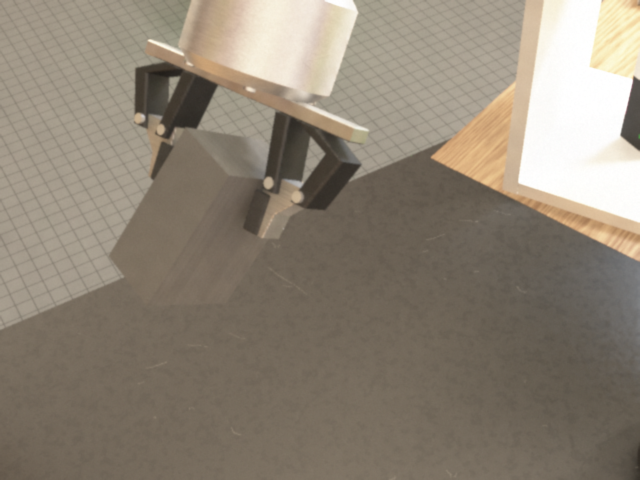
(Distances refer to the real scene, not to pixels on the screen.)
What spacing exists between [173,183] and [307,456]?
0.383 m

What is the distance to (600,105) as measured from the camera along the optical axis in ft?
3.209

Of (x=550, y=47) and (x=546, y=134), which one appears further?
(x=546, y=134)

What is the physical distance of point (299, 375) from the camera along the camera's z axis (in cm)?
79.0

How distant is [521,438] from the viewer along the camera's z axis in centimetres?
74.4

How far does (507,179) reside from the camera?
0.912 metres

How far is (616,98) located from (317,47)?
0.666 m

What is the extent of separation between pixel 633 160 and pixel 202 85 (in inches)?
23.49

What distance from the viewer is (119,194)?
1949mm

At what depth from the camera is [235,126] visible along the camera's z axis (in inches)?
81.69

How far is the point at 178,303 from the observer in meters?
0.425

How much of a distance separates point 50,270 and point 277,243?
103.1 cm

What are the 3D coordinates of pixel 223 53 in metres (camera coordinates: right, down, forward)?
(-0.036, -0.069, 0.381)

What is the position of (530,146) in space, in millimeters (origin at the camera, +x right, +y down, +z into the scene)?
(184, -82, 902)

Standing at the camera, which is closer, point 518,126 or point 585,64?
point 518,126

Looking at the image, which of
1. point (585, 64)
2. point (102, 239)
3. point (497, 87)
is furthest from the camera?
point (497, 87)

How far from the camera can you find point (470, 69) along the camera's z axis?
2177 millimetres
